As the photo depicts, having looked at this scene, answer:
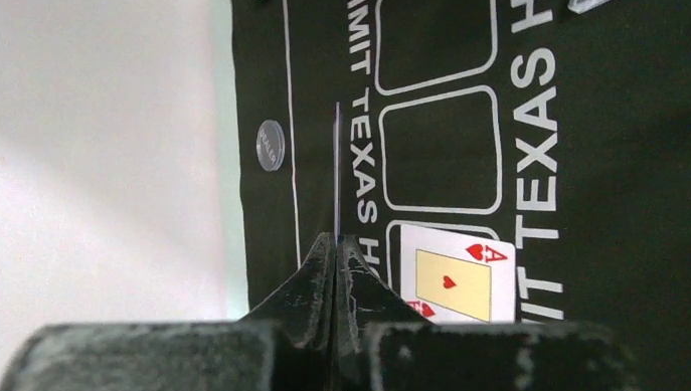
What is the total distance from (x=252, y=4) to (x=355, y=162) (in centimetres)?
23.5

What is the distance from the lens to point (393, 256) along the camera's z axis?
0.995ft

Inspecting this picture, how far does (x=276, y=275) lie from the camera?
1.466 feet

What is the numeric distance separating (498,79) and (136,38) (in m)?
0.45

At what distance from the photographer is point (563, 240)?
20.7cm

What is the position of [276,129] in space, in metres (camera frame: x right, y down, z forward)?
(-0.067, -0.064, 0.419)

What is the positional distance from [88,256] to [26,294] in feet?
0.21

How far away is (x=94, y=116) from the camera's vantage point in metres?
0.48

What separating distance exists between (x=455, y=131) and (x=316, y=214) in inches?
6.40

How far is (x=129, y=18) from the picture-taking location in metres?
0.50

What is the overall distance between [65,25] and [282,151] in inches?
11.17

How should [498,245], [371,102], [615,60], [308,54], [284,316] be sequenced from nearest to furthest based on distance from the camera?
[284,316] < [615,60] < [498,245] < [371,102] < [308,54]

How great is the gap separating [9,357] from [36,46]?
1.049 feet

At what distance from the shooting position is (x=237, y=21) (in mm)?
480

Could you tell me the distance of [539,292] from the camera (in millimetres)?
219

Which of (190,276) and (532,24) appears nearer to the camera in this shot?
(532,24)

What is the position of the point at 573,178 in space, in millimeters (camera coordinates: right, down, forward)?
(107, -8, 201)

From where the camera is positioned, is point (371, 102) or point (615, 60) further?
point (371, 102)

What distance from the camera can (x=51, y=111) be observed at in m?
0.45

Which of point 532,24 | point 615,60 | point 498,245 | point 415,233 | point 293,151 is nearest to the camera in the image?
point 615,60

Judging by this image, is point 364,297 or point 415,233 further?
point 415,233

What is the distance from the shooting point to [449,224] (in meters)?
0.26

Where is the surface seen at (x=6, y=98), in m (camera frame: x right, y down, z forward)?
(-0.342, -0.099, 0.430)
